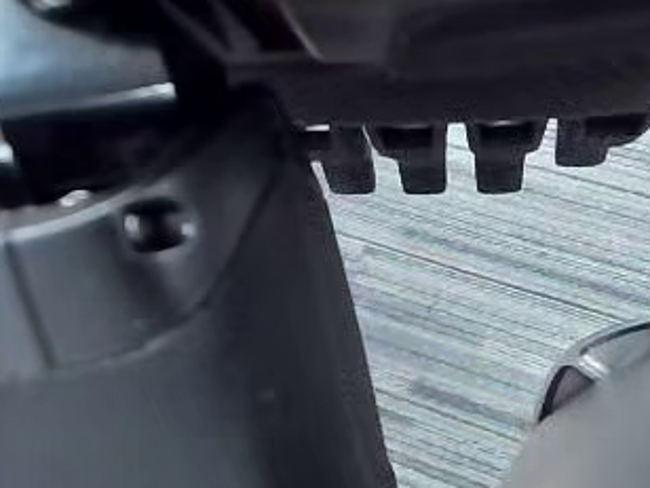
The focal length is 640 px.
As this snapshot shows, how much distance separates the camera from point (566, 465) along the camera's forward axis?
0.322ft

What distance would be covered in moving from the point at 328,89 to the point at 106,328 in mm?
32

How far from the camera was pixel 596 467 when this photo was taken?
0.094 metres

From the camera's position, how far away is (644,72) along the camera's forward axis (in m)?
0.060

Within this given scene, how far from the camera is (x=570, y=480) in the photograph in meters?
0.095

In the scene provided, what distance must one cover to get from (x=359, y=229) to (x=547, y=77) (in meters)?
0.628

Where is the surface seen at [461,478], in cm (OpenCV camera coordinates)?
(13.4, 23.3, 61.0)

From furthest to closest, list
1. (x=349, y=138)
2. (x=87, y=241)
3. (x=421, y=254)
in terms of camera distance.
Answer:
(x=421, y=254)
(x=349, y=138)
(x=87, y=241)

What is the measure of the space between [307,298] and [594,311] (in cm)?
60.0

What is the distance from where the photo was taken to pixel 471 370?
2.050 ft

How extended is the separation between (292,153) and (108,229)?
21 mm

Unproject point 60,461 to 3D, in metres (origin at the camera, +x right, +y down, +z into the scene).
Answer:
(-0.021, 0.017, 0.054)

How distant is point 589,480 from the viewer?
0.093 metres

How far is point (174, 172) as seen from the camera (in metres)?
0.052

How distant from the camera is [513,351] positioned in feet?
2.015

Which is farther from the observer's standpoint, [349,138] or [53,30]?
[349,138]

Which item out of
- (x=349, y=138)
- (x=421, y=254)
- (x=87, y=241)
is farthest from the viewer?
(x=421, y=254)

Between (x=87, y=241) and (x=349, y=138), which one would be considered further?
(x=349, y=138)

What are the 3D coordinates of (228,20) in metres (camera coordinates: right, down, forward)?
(-0.008, -0.019, 0.056)

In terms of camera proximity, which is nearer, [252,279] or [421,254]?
[252,279]

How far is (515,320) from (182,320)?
1.991 feet

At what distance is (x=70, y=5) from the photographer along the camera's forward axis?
0.056m
